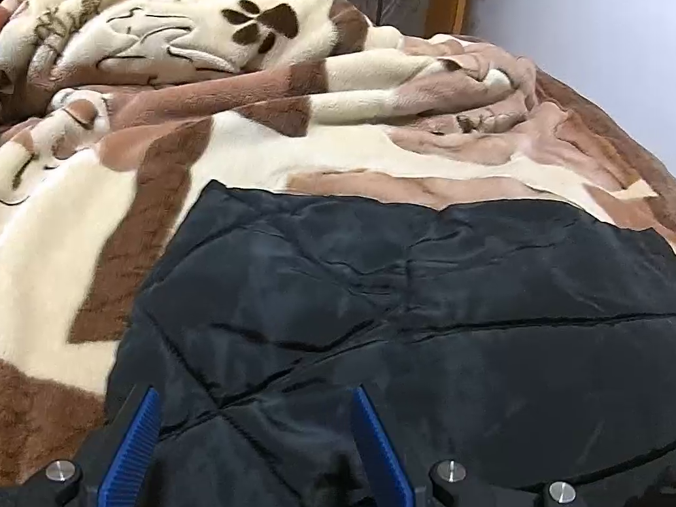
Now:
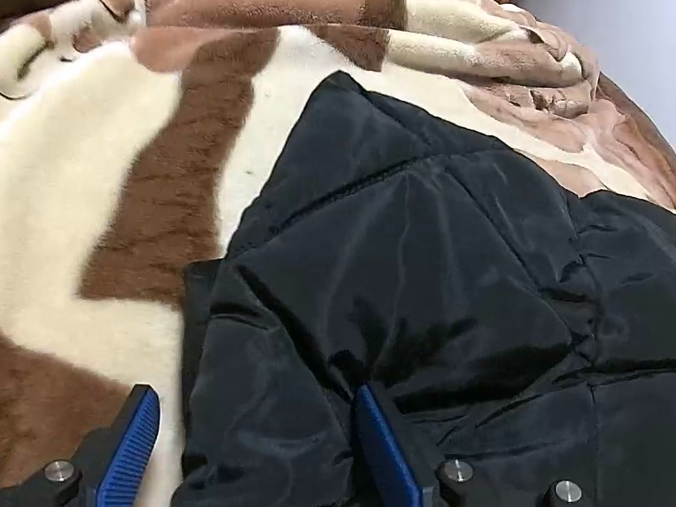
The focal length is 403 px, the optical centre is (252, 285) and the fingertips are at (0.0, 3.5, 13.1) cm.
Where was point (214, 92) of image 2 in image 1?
[161, 183]
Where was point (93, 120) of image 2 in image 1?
[72, 217]
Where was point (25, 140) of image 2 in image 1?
[25, 238]
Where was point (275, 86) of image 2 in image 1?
[209, 170]
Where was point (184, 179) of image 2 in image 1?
[139, 256]
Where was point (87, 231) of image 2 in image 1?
[73, 299]
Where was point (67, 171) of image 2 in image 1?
[56, 258]
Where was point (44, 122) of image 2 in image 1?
[37, 223]
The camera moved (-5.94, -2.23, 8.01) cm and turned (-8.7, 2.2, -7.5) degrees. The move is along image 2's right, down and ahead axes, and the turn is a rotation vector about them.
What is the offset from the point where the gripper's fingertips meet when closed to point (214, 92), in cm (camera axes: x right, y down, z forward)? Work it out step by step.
Same point in image 1: (161, 183)
Lens distortion: large, but it mostly cancels out here
Corrected for the turn = (161, 183) rotated by (8.7, -2.2, 7.5) degrees = (158, 101)
Disparity in x = 158 - 214 = -56 px
Pixels from centre = 158 - 252 = -94 px
Depth = (focal length * move right - pixels from centre * move ahead) / disparity = (403 * (-5.94) - (-94) * 8.01) / (-56) = (-2393.82 - (-752.94)) / (-56) = -1640.88 / (-56) = 29.3 cm
Right of the camera: about -3.1 cm
Down from the camera: about -15.4 cm
From the fingertips = (right, down, depth) - fingertips = (-3.1, -15.4, 29.3) - (0.0, 3.5, 13.1) = (-3.1, -18.9, 16.2) cm
Between the fingers? no
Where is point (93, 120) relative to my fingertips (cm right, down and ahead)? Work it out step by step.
Same point in image 1: (72, 217)
Lens distortion: large, but it mostly cancels out here
Corrected for the turn = (72, 217) rotated by (8.7, -2.2, 7.5) degrees = (60, 124)
Disparity in x = 60 - 93 = -33 px
Pixels from centre = 60 - 252 = -192 px
Depth = (focal length * move right - pixels from centre * move ahead) / disparity = (403 * (-5.94) - (-192) * 8.01) / (-33) = (-2393.82 - (-1537.92)) / (-33) = -855.9 / (-33) = 25.9 cm
Right of the camera: about -11.6 cm
Down from the camera: about -12.0 cm
From the fingertips = (right, down, depth) - fingertips = (-11.6, -12.0, 25.9) - (0.0, 3.5, 13.1) = (-11.6, -15.5, 12.8) cm
Between the fingers? no
